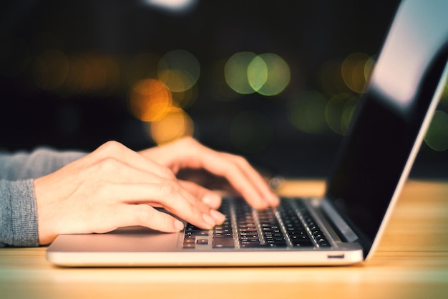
Prompt: Check: the laptop hinge nearer than 40 cm to camera? Write 1 for yes and 0 for no.
Response: 0

Prompt: Check: the spot at (168,193) nearer than 100 cm to camera? Write 1 for yes and 0 for no.
Response: 1

Prompt: Check: the laptop keyboard nearer than 40 cm to camera? Write 1 for yes and 0 for no.
Response: 0

Prompt: Check: the spot at (67,157) nearer than 200 cm to camera? Write 1 for yes and 0 for no.
Response: 1

